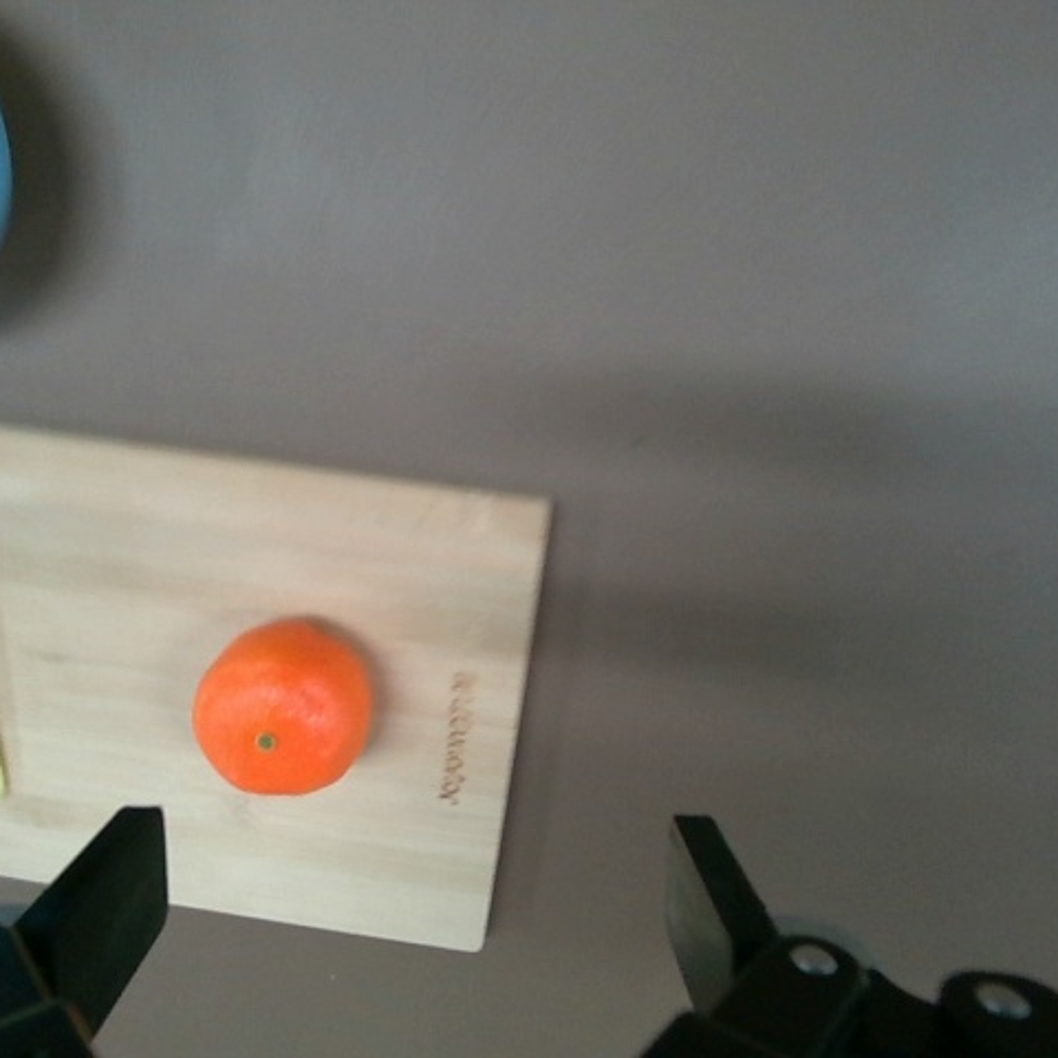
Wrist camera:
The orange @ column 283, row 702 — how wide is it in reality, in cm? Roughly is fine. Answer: 7 centimeters
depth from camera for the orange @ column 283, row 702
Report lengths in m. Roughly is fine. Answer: 0.35 meters
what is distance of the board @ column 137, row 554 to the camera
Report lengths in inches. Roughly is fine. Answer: 15 inches
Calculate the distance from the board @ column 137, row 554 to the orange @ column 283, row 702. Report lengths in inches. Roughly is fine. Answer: 4 inches
